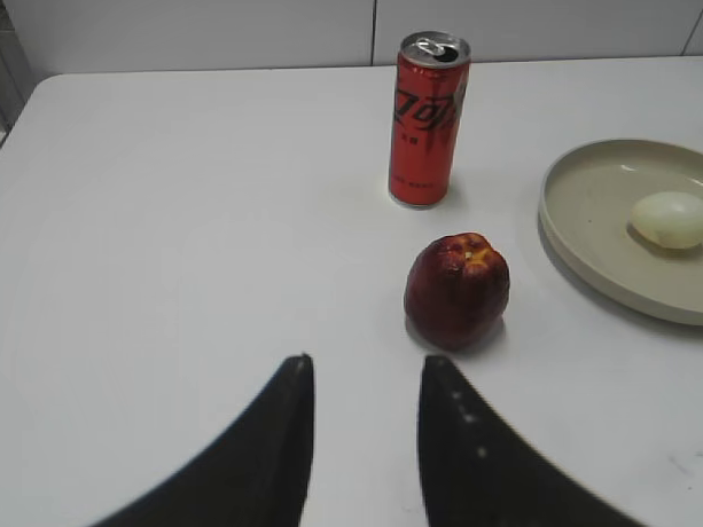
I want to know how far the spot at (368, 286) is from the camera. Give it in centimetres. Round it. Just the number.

42

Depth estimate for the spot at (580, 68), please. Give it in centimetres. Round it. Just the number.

66

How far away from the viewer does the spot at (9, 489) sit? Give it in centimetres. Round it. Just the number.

34

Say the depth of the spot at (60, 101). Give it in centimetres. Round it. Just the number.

61

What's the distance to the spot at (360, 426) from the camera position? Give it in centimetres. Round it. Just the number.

35

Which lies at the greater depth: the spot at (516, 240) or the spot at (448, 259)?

spot at (516, 240)

